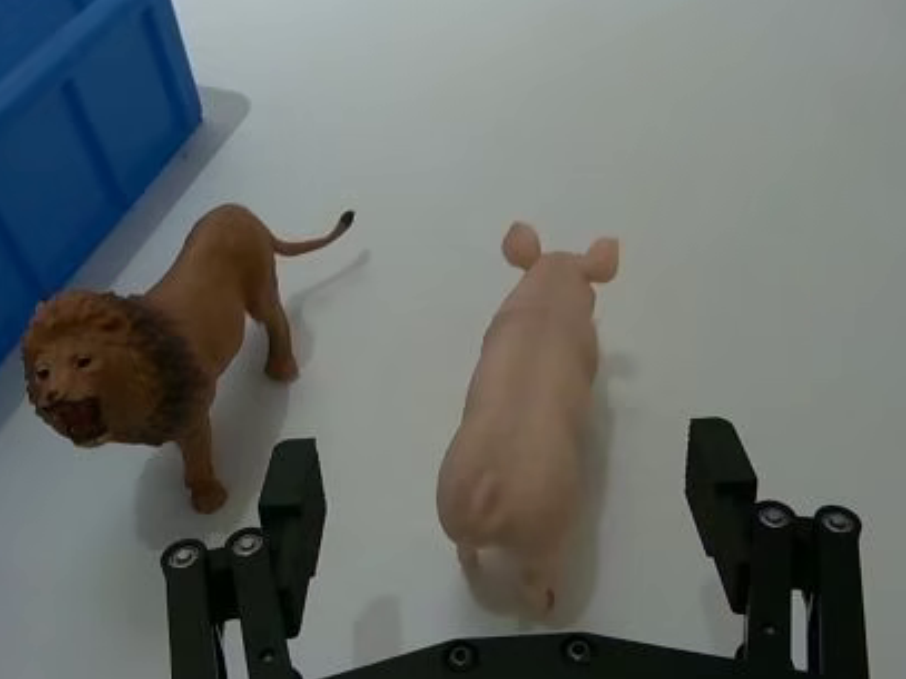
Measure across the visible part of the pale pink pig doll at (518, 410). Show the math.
Physical size ~ 2.8 cm
Endpoints: (465, 398), (589, 428)
Size in the image = sqrt((589 - 465)**2 + (428 - 398)**2) = 128 px
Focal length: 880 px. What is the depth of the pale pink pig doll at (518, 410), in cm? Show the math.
Depth = focal length * physical size / size in the image = 880 * 2.8 / 128 = 19.2 cm
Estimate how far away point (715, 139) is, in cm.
33.2
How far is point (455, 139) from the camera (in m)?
0.340
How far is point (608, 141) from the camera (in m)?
0.334
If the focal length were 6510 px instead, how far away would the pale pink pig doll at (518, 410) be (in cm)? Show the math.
Depth = focal length * physical size / size in the image = 6510 * 2.8 / 128 = 142.4 cm
